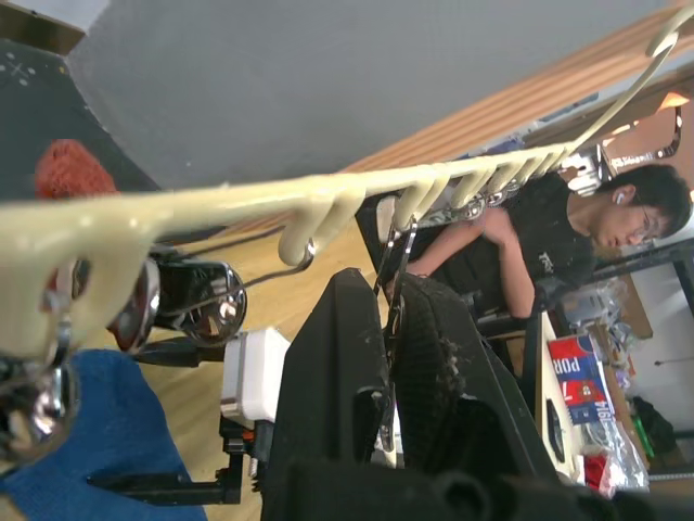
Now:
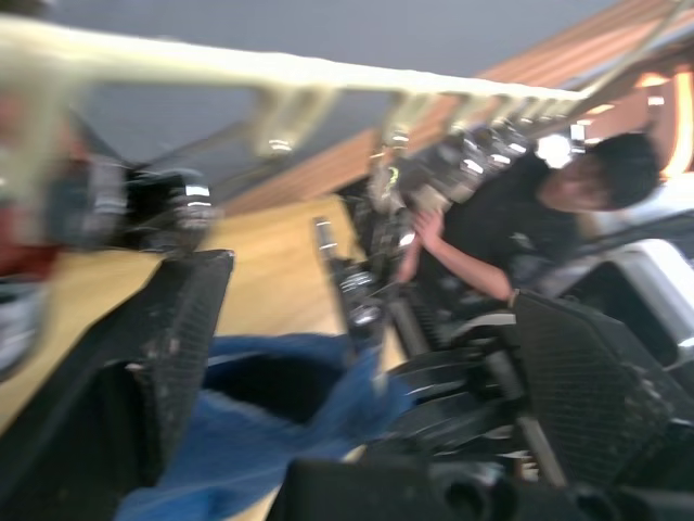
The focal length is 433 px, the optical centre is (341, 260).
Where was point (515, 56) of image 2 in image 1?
[524, 78]
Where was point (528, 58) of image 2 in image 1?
[536, 79]
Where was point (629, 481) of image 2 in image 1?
on the gripper
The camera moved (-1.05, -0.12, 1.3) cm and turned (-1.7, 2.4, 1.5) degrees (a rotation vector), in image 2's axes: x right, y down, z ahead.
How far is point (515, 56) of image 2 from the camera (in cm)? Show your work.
In image 1: (524, 78)
Lens distortion: small
Corrected for the turn = (524, 78) rotated by (1.7, -2.4, -1.5) degrees = (500, 61)
Parallax in x = 500 - 515 = -15 px
Pixels from centre = 500 - 341 = 159 px
Depth = (focal length * move right - pixels from centre * move ahead) / parallax = (433 * (-1.05) - 159 * 1.3) / (-15) = (-454.65 - 206.7) / (-15) = -661.35 / (-15) = 44.1 cm
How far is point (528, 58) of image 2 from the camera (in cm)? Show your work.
In image 1: (536, 79)
Lens distortion: small
Corrected for the turn = (536, 79) rotated by (1.7, -2.4, -1.5) degrees = (512, 62)
Parallax in x = 512 - 528 = -16 px
Pixels from centre = 512 - 341 = 171 px
Depth = (focal length * move right - pixels from centre * move ahead) / parallax = (433 * (-1.05) - 171 * 1.3) / (-16) = (-454.65 - 222.3) / (-16) = -676.95 / (-16) = 42.3 cm
